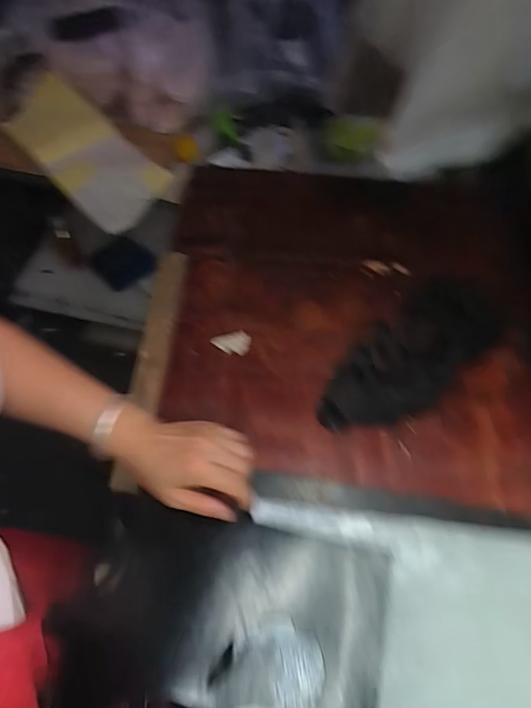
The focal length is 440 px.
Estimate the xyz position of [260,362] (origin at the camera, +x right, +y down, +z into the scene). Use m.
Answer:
(-0.007, 0.012, 0.573)

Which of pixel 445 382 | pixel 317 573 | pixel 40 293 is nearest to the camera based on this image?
pixel 317 573

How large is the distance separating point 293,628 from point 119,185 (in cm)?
89.6

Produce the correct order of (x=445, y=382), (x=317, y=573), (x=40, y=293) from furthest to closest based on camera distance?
(x=40, y=293) > (x=445, y=382) > (x=317, y=573)

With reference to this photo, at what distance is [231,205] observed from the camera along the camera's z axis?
69.5 cm

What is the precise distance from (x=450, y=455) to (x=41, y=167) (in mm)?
1017

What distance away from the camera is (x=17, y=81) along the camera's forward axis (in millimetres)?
939

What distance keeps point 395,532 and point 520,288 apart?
36.5 centimetres

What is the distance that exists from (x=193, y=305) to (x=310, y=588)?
1.230ft

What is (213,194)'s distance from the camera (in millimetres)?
701

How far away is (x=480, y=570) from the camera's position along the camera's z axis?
0.415 m

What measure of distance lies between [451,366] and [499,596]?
0.250 meters

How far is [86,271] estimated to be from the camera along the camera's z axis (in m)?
1.277

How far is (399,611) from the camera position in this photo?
0.395 meters

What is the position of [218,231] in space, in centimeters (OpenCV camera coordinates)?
(-7.2, -18.3, 66.9)

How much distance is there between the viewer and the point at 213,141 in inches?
40.41

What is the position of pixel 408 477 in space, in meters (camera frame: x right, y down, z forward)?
(0.170, 0.147, 0.516)

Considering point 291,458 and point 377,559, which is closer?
point 377,559

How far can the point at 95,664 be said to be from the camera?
37.3 centimetres

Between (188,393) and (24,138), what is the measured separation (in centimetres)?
81.0

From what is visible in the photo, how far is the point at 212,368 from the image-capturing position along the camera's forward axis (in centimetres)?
56.2

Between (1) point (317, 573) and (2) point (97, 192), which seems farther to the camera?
(2) point (97, 192)

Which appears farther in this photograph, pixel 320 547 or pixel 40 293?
pixel 40 293
